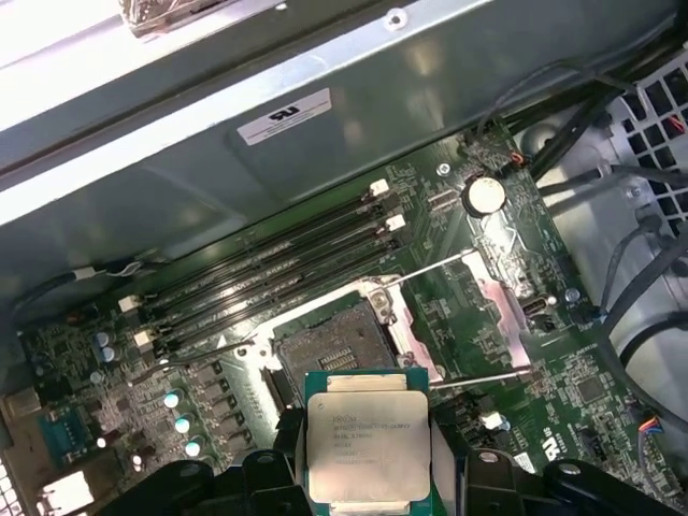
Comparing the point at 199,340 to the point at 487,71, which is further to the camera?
the point at 199,340

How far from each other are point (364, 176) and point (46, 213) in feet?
0.552

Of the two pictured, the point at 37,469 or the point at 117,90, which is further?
the point at 37,469

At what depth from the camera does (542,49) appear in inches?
6.90

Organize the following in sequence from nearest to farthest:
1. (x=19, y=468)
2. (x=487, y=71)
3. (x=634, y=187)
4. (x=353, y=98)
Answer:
(x=353, y=98)
(x=487, y=71)
(x=19, y=468)
(x=634, y=187)

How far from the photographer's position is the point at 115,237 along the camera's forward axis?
0.571 feet

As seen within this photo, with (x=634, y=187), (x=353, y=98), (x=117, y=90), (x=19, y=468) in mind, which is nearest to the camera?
(x=117, y=90)

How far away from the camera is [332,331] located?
23.6 centimetres

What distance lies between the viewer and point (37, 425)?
0.226 meters

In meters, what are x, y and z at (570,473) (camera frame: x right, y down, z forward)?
(0.056, 0.051, 0.103)

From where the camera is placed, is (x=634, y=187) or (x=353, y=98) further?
(x=634, y=187)

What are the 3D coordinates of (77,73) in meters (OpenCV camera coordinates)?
(-0.168, -0.121, 0.270)

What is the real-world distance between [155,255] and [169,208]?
0.253ft

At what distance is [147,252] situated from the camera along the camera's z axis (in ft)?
0.735

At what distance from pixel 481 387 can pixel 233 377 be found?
0.453ft

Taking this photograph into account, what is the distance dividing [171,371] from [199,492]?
5.95 inches

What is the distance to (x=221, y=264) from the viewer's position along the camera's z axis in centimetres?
24.1

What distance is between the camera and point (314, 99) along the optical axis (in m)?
0.130

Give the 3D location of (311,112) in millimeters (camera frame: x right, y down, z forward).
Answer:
(-10, -49, 137)

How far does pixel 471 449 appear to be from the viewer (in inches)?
4.57

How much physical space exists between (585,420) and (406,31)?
0.764ft

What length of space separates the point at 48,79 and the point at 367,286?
0.242 metres

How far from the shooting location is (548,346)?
0.779 feet
